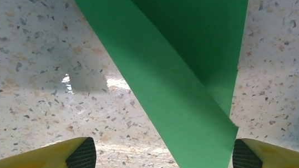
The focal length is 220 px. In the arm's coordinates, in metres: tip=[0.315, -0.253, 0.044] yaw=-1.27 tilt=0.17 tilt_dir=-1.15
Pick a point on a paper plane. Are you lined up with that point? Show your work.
Paper plane: at (171, 47)
Going straight down, the gripper lands at: (154, 108)
Error right in the image ≈ 0.009 m
Error up in the image ≈ 0.035 m
Image right, in the arm's axes = (cos(yaw), sin(yaw)) = (cos(-1.27), sin(-1.27)) = (0.296, -0.955)
Image up, in the arm's axes = (-sin(yaw), cos(yaw)) = (0.955, 0.296)
Move = error right × image right + error up × image up = 0.009 × (0.296, -0.955) + 0.035 × (0.955, 0.296) = (0.036, 0.002) m
New position = tip + move = (0.315, -0.253) + (0.036, 0.002) = (0.351, -0.251) m
Length of the move = √(0.036² + 0.002²) = 0.036 m
Lined up (within 0.02 m)? 0.036 ≥ 0.02, so no
